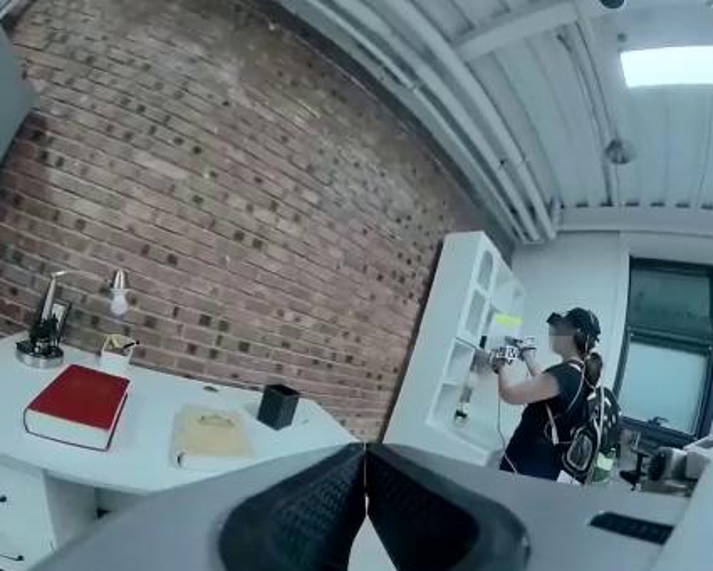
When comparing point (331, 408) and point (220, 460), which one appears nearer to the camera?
point (220, 460)

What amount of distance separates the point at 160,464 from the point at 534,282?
9.282 ft

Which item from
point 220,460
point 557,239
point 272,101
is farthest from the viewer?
point 557,239

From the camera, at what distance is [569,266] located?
1.99m

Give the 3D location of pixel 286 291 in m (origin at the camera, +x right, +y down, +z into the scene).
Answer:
(-0.298, 0.022, 1.055)

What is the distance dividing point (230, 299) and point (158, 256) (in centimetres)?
30.6

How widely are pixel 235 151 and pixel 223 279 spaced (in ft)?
1.66

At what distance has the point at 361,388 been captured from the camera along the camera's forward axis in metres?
1.31

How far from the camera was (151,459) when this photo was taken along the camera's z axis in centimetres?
33.6

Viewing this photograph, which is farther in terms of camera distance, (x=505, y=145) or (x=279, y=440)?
(x=505, y=145)

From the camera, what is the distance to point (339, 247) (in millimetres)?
1208

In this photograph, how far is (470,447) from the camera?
974mm

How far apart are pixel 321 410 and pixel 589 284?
8.092 ft

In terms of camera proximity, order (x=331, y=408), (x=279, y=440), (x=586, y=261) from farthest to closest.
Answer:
(x=586, y=261), (x=331, y=408), (x=279, y=440)

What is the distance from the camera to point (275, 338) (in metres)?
1.03

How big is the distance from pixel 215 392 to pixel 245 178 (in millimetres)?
815

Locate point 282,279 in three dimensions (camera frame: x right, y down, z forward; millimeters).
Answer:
(-309, -28, 1045)

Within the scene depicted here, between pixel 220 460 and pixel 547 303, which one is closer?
pixel 220 460

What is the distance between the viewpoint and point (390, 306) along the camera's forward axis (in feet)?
4.62

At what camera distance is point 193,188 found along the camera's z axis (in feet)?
2.72

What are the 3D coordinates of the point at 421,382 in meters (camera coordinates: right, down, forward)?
(0.366, 0.534, 1.314)

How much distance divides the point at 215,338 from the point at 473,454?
1.24m

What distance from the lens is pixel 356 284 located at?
127.1 centimetres
